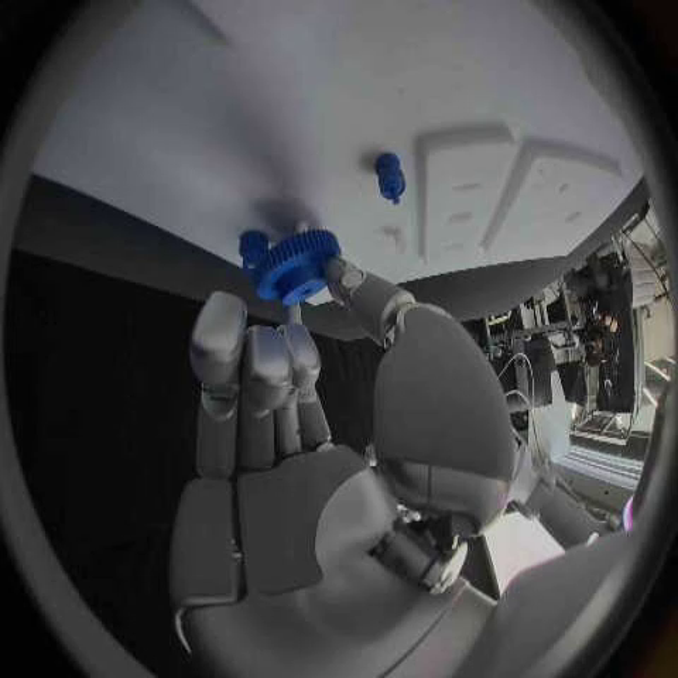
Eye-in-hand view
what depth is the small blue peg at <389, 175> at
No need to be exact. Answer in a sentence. The distance between the lens and the small blue peg at <389, 175> is 8 cm.
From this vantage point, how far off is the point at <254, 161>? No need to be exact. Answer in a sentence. The point at <254, 161> lies at roughly 7 cm from the camera.
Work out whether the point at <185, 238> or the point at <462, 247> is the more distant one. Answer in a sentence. In this photo, of the point at <185, 238> and the point at <462, 247>, the more distant one is the point at <462, 247>.
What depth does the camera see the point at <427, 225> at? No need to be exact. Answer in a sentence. Judging by eye, the point at <427, 225> is 12 cm from the camera.
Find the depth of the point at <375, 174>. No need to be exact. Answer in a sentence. Looking through the camera, the point at <375, 174> is about 9 cm away.
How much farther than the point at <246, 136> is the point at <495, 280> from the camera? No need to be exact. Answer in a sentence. The depth gap between the point at <246, 136> and the farther point at <495, 280> is 18 cm.
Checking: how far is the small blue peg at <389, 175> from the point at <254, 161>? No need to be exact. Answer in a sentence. Between the small blue peg at <389, 175> and the point at <254, 161>, the distance is 7 cm.
